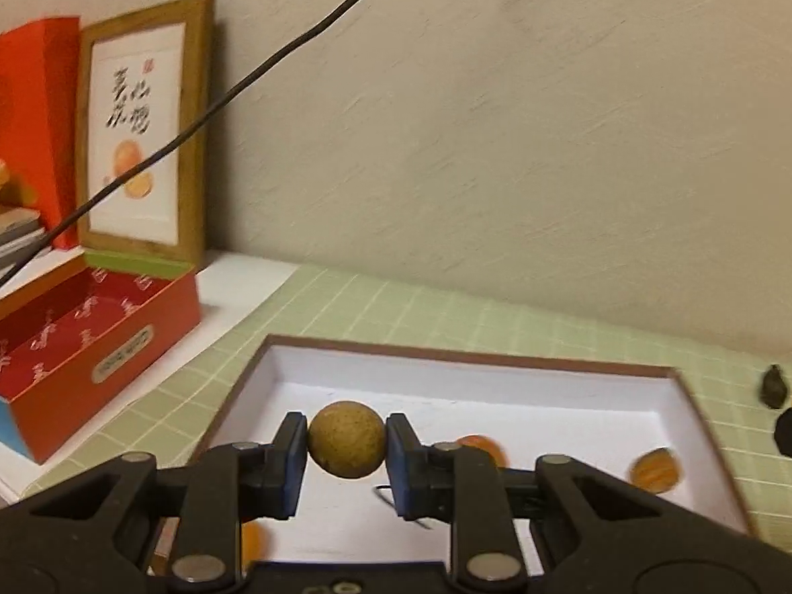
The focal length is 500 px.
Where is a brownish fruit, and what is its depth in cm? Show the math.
Location: (346, 433)
Endpoints: (346, 400), (346, 478)
Size in the image = 478 − 400 = 78 px
True size ≈ 2.3 cm
Distance from the camera = focal length × true size ÷ size in the image = 500 × 2.3 ÷ 78 = 14.7 cm
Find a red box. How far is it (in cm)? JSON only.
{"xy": [29, 66], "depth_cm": 57.8}
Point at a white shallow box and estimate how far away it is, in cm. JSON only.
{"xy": [604, 415], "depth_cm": 35.5}
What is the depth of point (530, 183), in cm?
48.7
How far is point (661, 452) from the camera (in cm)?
27.2
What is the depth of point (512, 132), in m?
0.472
